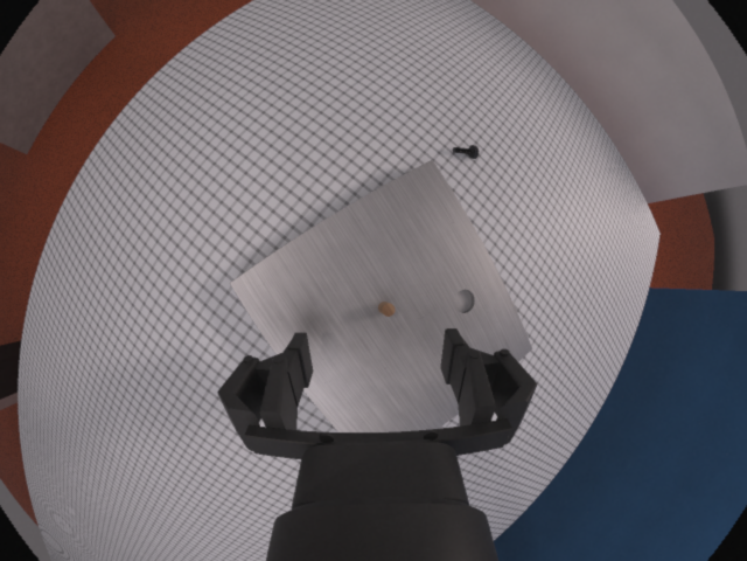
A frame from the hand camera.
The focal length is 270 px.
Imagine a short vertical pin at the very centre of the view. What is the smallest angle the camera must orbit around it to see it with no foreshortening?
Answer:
About 80°.
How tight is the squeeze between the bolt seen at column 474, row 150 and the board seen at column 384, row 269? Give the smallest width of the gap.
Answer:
About 3.1 cm.
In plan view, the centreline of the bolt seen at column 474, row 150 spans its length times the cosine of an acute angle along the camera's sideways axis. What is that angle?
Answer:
About 5°.
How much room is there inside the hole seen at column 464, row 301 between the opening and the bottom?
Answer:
About 0.4 cm.
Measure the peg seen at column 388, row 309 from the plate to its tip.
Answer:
About 1.2 cm.
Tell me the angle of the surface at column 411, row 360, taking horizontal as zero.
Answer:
About 0°.
